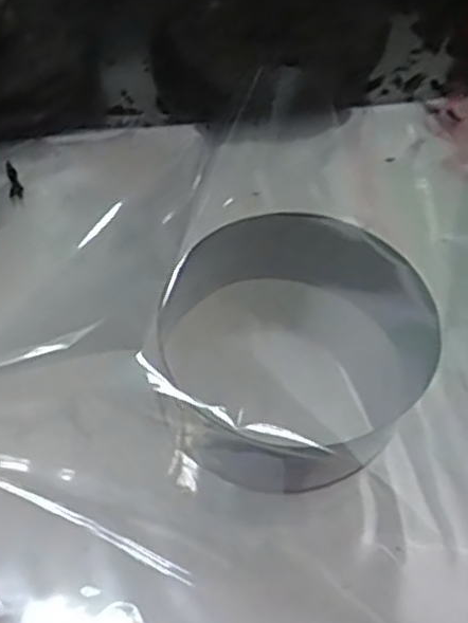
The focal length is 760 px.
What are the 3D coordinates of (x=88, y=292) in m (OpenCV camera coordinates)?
(-0.122, -0.014, 0.633)

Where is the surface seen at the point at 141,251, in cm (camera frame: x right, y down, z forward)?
(-7.9, -4.8, 64.8)

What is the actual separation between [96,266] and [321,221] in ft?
0.651

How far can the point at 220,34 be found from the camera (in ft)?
2.540

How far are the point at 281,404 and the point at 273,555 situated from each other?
239 millimetres

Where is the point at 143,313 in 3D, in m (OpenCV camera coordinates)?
(-0.067, 0.003, 0.559)

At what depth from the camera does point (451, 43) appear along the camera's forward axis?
2.923ft

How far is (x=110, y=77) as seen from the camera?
2.671 feet

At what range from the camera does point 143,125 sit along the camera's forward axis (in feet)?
2.615

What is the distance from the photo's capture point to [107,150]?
0.757m

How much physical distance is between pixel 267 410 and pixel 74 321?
280mm

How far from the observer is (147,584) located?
1.763ft

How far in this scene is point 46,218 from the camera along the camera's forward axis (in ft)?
2.303

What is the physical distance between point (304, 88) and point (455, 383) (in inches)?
11.73

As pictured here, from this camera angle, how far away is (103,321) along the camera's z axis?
578 mm

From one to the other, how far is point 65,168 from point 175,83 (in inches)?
5.95

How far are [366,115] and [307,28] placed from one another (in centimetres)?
9.5

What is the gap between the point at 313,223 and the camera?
2.023 feet
